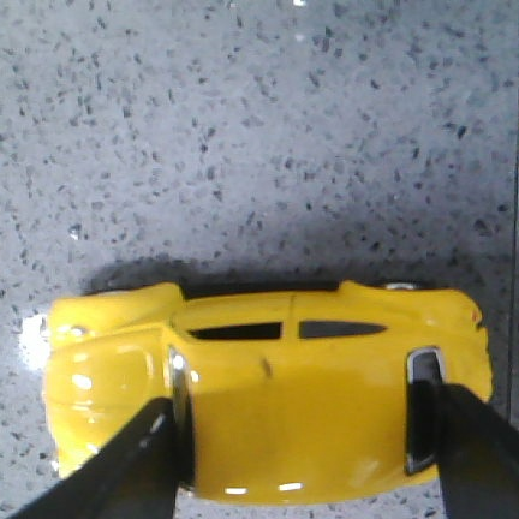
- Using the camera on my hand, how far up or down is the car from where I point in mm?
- Up 10 millimetres
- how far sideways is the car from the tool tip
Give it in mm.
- Left 3 millimetres
